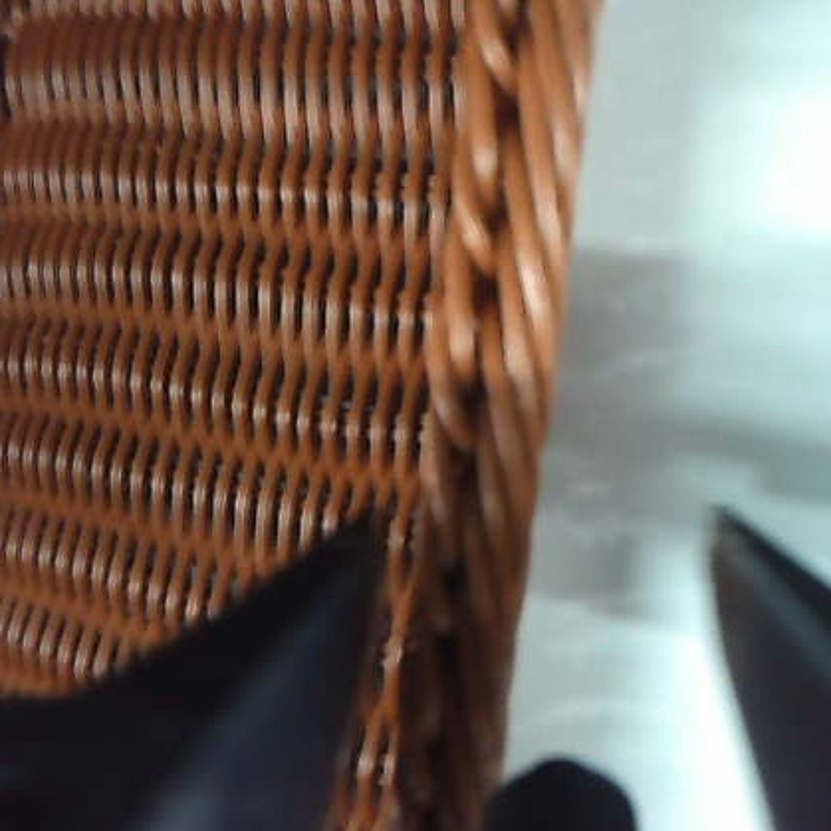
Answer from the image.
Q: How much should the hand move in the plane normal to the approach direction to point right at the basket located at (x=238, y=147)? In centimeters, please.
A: It's 6.4cm to the left and 4.6cm up.
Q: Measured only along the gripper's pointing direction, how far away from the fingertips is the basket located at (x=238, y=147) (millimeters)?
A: Approximately 83mm.
